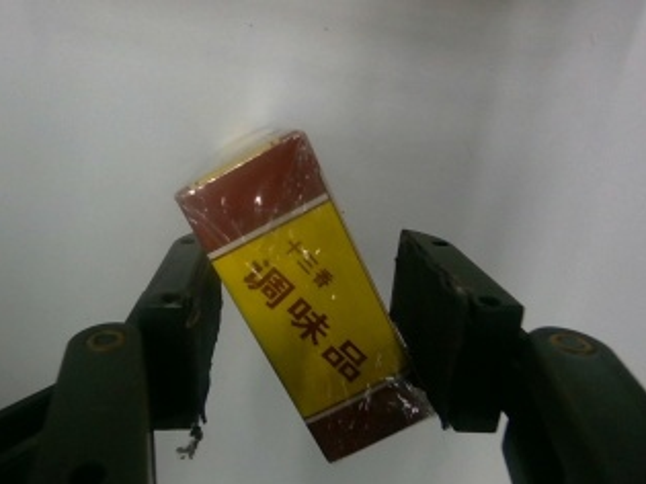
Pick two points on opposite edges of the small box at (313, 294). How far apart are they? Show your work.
True size ≈ 2.9 cm
Opposite edges: (249, 327), (366, 268)
Size in the image = sqrt((366 - 249)^2 + (327 - 268)^2) = 131 px
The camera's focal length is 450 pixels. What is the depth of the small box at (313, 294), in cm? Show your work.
Depth = focal length * true size / size in the image = 450 * 2.9 / 131 = 10.0 cm
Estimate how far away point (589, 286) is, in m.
0.216
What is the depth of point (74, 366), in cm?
6.5
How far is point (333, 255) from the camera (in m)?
0.098
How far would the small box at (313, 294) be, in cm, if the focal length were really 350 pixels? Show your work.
Depth = focal length * true size / size in the image = 350 * 2.9 / 131 = 7.7 cm
